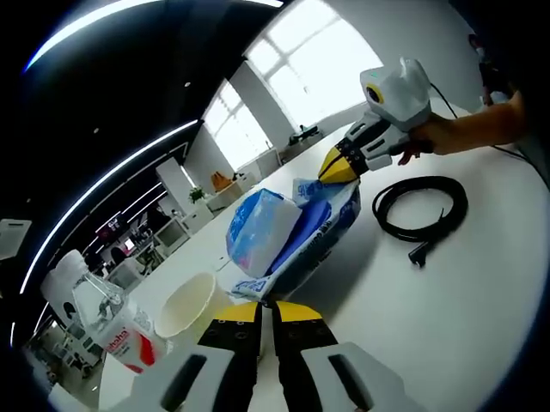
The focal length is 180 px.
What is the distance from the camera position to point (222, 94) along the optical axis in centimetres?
327.3

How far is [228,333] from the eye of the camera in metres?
0.07

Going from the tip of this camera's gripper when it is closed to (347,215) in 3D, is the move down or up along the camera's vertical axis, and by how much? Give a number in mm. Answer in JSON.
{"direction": "up", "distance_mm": 54}

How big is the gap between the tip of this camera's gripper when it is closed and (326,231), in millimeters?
68

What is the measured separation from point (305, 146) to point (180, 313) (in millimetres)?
2460

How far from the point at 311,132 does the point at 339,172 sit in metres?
2.30

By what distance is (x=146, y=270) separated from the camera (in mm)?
2237

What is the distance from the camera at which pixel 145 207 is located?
16.278 ft

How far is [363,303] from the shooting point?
13.0 cm

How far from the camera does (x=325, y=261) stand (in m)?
0.21

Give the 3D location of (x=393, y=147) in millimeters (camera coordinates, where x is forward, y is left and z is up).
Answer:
(162, -139, 82)

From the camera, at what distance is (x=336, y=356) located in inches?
2.04

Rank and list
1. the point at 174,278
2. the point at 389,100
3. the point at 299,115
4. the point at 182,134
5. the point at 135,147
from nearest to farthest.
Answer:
the point at 389,100
the point at 174,278
the point at 299,115
the point at 135,147
the point at 182,134

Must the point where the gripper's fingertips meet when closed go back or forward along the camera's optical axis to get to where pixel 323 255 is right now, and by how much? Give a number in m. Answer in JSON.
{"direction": "forward", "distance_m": 0.023}

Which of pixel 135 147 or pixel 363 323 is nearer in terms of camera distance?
pixel 363 323

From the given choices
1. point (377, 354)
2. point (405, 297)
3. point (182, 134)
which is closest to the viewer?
point (377, 354)

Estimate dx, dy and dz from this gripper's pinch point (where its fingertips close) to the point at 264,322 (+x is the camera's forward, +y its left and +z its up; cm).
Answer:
(5.0, 0.5, -6.1)

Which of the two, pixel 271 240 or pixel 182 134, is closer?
pixel 271 240

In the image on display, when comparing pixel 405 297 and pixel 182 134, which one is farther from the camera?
pixel 182 134

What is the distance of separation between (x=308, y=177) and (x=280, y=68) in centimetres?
262.9

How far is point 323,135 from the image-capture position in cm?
236.0

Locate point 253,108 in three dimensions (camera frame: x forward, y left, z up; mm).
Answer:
(2980, 324, 2074)

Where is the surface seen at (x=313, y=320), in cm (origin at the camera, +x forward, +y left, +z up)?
(8.2, -2.2, -5.3)

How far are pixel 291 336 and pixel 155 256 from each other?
3.41 metres

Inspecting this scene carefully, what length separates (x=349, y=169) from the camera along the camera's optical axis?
0.20 metres

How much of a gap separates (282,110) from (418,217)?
3.02 meters

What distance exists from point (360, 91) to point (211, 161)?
4.69 meters
